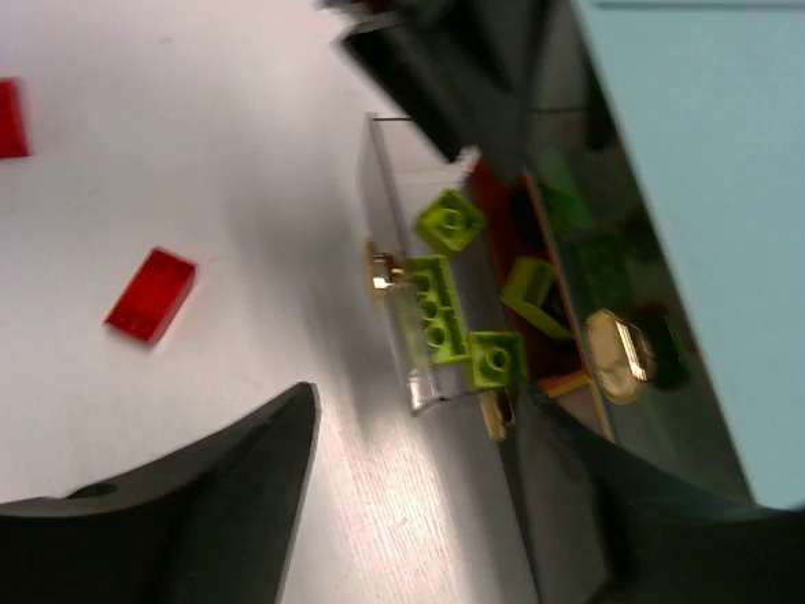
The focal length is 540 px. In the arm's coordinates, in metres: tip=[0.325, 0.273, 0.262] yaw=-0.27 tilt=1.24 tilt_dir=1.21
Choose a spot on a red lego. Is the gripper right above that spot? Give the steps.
Red lego: at (159, 287)
Spot straight below the gripper: (334, 475)
Offset right in the image ≈ -0.129 m
Offset up in the image ≈ 0.118 m
Image right, in the arm's axes = (cos(yaw), sin(yaw)) = (cos(-0.27), sin(-0.27)) = (0.964, -0.267)
Image up, in the arm's axes = (-sin(yaw), cos(yaw)) = (0.267, 0.964)
Move = offset right × image right + offset up × image up = -0.129 × (0.964, -0.267) + 0.118 × (0.267, 0.964) = (-0.093, 0.148) m
Goal = tip + move = (0.325, 0.273) + (-0.093, 0.148) = (0.232, 0.421) m
Distance to move = √((-0.093)² + 0.148²) = 0.175 m
Lined up (within 0.02 m)? 0.175 ≥ 0.02, so no
